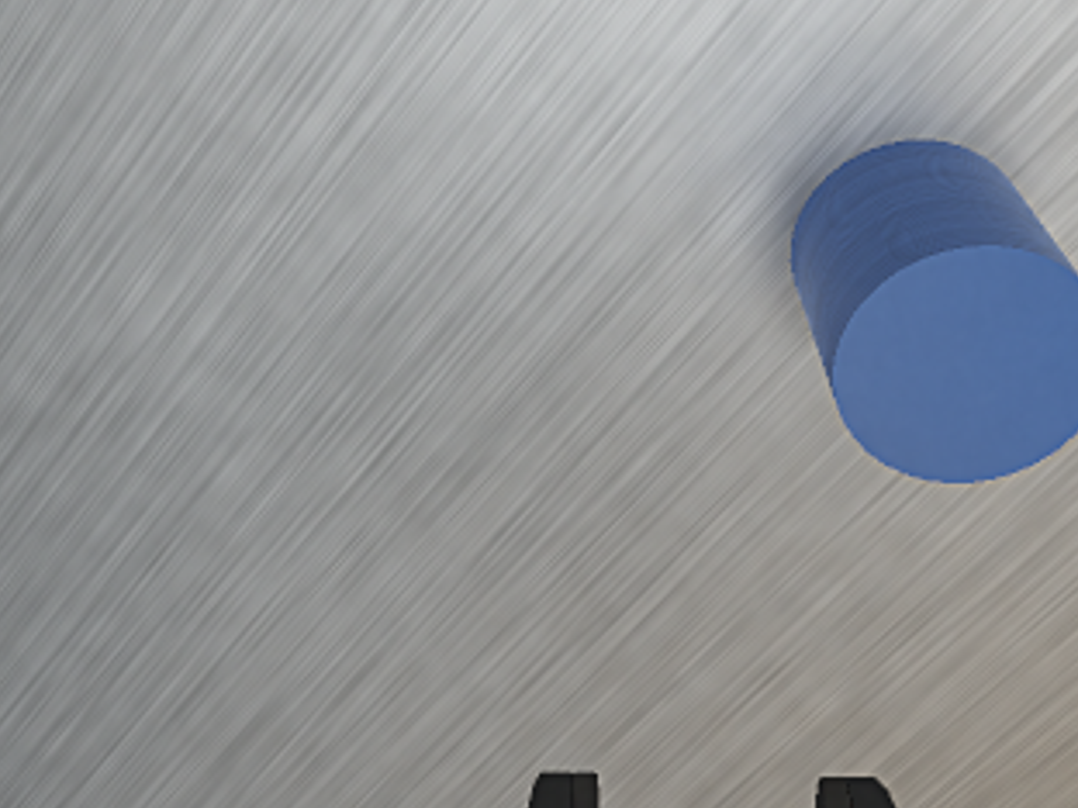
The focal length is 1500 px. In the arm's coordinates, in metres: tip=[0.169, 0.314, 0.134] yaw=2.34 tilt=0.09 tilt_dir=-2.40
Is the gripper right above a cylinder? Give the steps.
Cylinder: at (944, 315)
Going straight down, the gripper lands at: (634, 254)
Error right in the picture ~ 0.037 m
Error up in the picture ~ 0.008 m (as if seen from straight overhead; perspective puts the point's pixel below the landing spot)
Picture right, in the arm's axes = (cos(yaw), sin(yaw)) = (cos(2.34), sin(2.34)) = (-0.696, 0.718)
Picture up, in the arm's axes = (-sin(yaw), cos(yaw)) = (-0.718, -0.696)
Move = error right * picture right + error up * picture up = 0.037 * (-0.696, 0.718) + 0.008 * (-0.718, -0.696) = (-0.031, 0.021) m
New position = tip + move = (0.169, 0.314) + (-0.031, 0.021) = (0.138, 0.335) m
Length of the move = sqrt((-0.031)**2 + 0.021**2) = 0.037 m
Lined up (within 0.02 m)? 0.037 >= 0.02, so no
